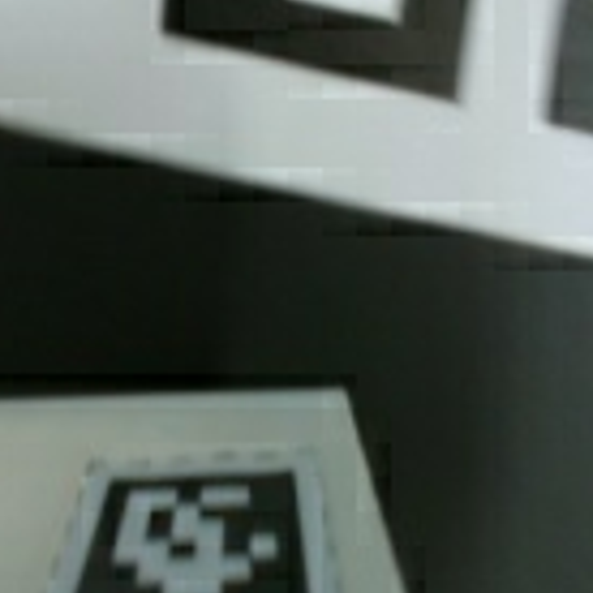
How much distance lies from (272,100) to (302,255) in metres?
0.015

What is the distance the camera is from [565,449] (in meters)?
0.119

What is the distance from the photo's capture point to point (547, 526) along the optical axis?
0.120m

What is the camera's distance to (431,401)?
0.116m

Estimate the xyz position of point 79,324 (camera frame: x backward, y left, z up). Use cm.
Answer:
(-10.8, 3.5, -0.3)

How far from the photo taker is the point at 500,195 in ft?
0.371

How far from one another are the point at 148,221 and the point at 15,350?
0.97 inches

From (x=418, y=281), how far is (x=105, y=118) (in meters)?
0.053

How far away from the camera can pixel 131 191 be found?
4.21 inches

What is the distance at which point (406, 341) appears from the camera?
0.114 m

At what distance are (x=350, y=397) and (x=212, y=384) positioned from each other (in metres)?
0.023

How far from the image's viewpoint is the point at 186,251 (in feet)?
0.357

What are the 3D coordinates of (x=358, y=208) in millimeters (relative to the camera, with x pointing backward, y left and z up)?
(-111, -10, 8)

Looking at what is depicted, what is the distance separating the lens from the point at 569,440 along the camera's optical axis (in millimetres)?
119

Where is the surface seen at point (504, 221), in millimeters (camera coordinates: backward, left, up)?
(-114, -34, 7)

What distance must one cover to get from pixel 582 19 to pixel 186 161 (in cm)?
6.4

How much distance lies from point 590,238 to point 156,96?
7.2 centimetres

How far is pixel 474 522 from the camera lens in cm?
11.9
